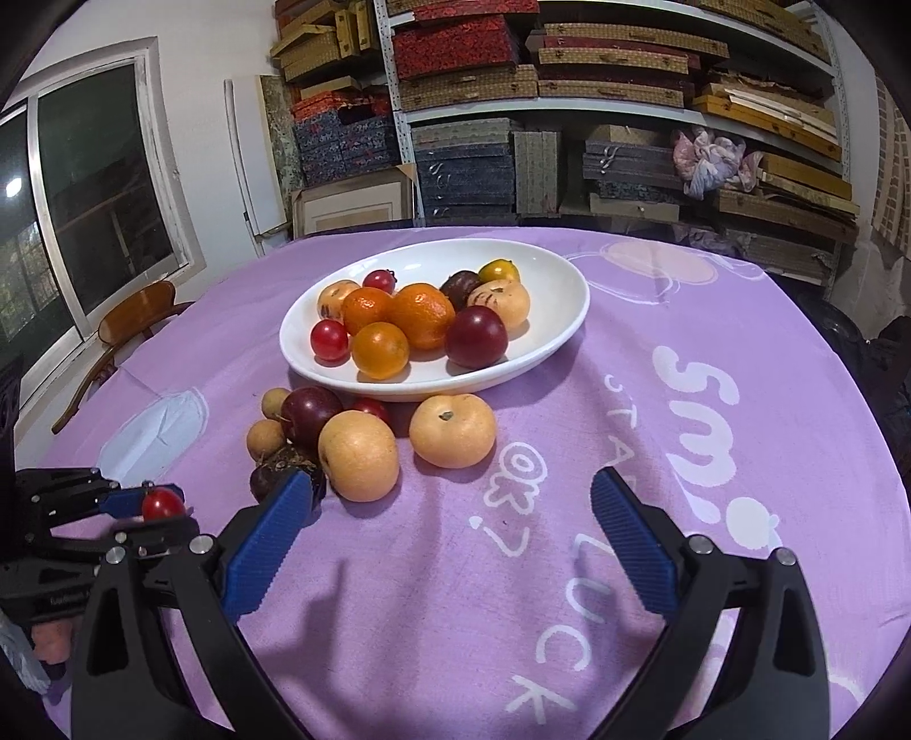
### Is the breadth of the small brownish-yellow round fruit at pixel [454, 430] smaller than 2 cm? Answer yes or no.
No

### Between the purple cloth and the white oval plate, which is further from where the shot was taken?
white oval plate

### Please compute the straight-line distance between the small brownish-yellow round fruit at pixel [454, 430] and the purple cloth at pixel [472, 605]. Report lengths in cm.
8.2

